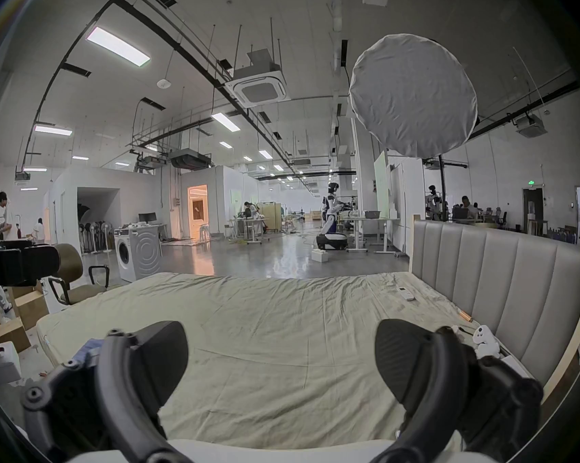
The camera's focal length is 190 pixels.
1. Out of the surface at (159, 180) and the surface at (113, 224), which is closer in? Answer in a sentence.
That would be the surface at (113, 224).
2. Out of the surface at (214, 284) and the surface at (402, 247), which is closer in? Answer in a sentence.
That would be the surface at (214, 284).
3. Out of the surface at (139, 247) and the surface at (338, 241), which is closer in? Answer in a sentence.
That would be the surface at (139, 247).
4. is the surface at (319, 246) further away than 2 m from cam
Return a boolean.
True
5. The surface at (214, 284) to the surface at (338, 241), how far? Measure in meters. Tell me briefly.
Approximately 3.51 m.
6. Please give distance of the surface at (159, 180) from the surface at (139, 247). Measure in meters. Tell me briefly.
About 6.21 m, straight-line.
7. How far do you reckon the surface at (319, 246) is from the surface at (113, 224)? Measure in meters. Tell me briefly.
Close to 7.30 m.
